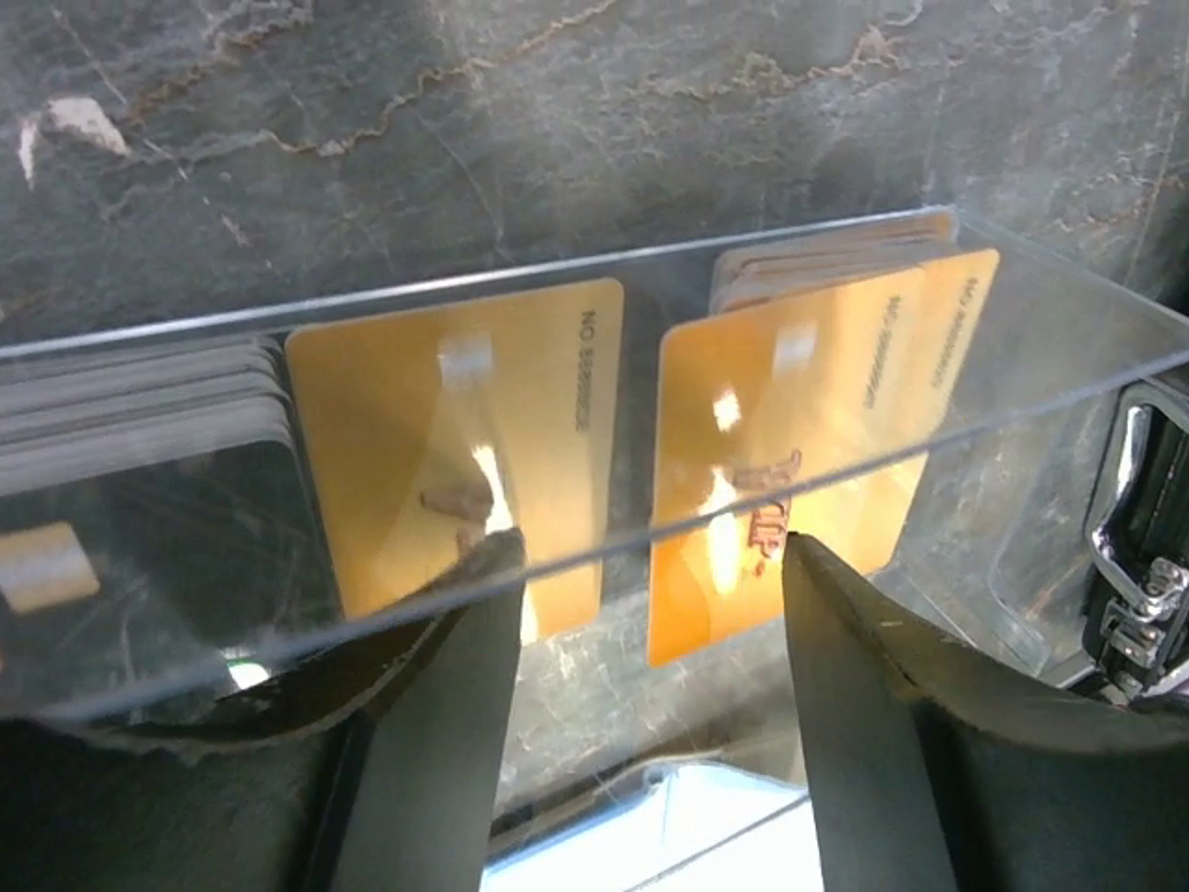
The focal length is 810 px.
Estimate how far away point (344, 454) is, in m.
0.129
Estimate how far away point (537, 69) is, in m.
0.113
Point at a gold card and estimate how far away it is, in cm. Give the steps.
Position in the image: (456, 398)
Edge pixels: (312, 476), (614, 421)
Apparent size = √((614 − 312)² + (476 − 421)²) = 307 px
True size ≈ 5.3 cm
Distance = focal length × true size / apparent size = 810 × 5.3 / 307 = 14.0 cm
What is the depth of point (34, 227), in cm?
9.6
